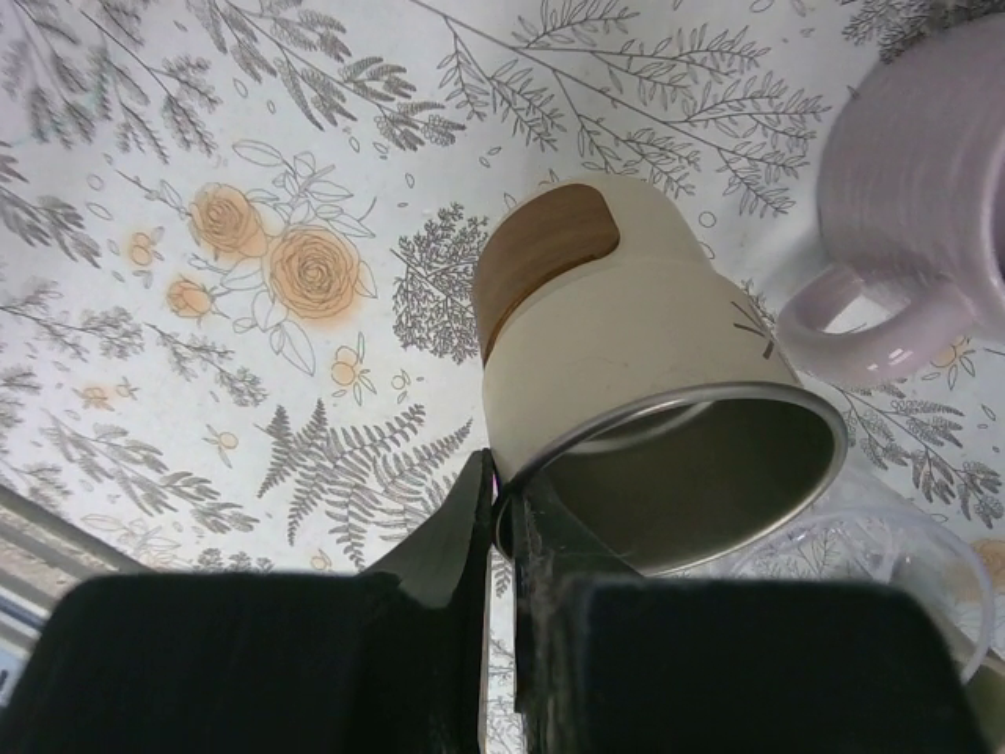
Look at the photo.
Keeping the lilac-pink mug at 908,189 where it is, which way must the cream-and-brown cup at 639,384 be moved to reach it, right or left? right
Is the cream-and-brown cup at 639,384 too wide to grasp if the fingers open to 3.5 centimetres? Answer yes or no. yes
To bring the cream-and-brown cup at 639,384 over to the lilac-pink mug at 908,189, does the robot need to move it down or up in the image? up
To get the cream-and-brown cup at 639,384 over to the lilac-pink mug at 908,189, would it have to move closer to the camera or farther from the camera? farther
